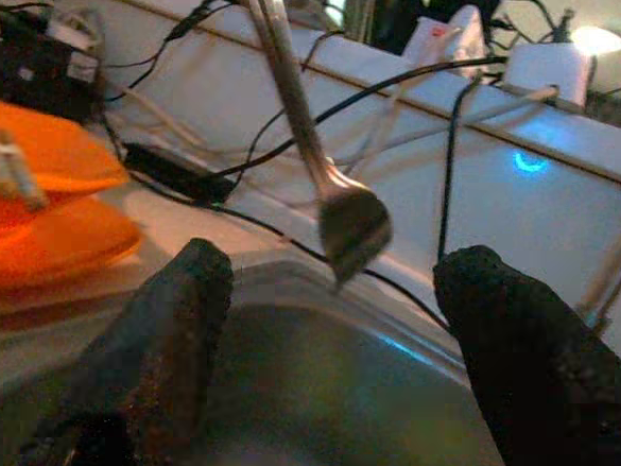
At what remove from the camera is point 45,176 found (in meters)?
0.223

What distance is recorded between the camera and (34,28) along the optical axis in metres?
0.589

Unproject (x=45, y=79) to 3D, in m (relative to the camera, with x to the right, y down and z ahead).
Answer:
(-0.362, -0.210, 0.579)

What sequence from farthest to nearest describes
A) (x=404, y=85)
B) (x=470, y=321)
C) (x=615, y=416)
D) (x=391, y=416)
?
(x=404, y=85), (x=391, y=416), (x=470, y=321), (x=615, y=416)

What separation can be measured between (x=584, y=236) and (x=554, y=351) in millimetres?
389

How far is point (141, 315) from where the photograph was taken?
0.230ft

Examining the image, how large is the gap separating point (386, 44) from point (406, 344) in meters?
0.359

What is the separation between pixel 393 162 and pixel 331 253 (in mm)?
328

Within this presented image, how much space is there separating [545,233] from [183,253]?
0.398m

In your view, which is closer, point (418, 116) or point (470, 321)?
point (470, 321)

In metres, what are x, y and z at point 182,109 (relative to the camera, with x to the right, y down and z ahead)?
(-0.178, -0.171, 0.590)

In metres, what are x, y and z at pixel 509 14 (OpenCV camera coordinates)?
(0.229, -0.252, 0.491)

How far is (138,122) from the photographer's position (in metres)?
0.626

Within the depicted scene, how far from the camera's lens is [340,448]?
0.389m

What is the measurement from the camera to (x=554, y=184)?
0.400 meters

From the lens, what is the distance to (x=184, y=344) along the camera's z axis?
71mm

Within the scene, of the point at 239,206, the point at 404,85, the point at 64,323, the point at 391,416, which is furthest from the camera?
the point at 239,206

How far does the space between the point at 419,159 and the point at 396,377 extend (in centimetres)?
21.7

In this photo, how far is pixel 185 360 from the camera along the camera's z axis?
0.233 feet

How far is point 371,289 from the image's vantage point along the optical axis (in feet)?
1.531

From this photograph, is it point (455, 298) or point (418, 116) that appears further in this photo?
point (418, 116)

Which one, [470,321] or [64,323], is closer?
[470,321]

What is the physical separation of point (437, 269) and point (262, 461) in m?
0.347
